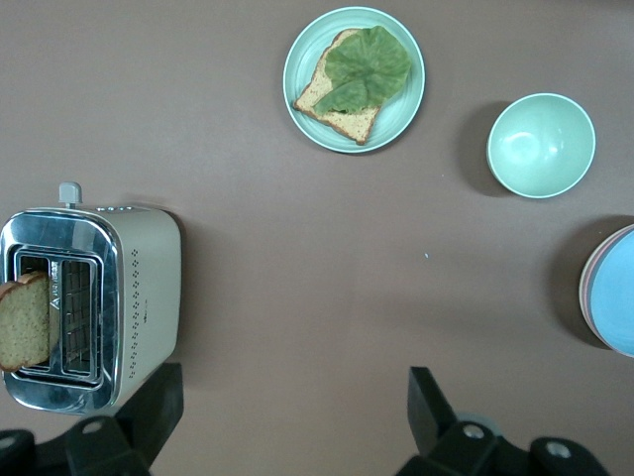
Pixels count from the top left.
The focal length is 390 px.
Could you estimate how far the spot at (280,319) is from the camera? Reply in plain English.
607 mm.

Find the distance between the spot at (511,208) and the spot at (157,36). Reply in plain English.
About 587 mm, straight-line.

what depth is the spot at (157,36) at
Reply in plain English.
It's about 573 mm away.

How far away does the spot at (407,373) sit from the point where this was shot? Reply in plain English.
Approximately 599 mm.

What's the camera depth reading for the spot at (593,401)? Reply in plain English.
Estimated at 578 mm.

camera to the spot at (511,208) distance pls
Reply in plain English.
It's about 558 mm away.

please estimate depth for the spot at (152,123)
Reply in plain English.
Somewhere near 588 mm.

